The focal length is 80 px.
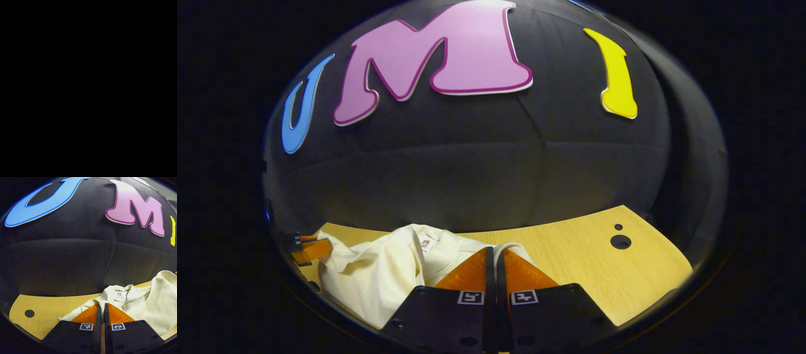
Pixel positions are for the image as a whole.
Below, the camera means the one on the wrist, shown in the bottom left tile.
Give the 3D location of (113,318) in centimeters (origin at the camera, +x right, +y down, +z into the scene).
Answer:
(2.8, 7.7, 7.6)

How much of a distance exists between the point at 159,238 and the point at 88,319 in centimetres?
42.7

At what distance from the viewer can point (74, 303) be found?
264 millimetres

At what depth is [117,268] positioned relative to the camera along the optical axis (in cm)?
26.0

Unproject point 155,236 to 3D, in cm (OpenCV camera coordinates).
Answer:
(28.5, -15.1, 23.0)

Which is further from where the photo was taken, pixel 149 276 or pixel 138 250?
pixel 149 276

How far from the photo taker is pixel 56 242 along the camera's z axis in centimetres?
19.7

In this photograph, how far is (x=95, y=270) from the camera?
9.75 inches

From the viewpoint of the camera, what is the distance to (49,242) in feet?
0.632

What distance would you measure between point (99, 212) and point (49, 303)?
39.6 cm

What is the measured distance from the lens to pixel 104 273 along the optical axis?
259mm

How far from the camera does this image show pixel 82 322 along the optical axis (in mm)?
69

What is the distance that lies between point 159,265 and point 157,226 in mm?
253

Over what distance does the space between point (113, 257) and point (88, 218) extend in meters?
0.157

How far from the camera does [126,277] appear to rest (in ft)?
0.941

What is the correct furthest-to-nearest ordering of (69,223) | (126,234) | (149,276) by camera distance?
(149,276)
(126,234)
(69,223)

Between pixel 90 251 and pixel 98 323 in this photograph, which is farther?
pixel 90 251
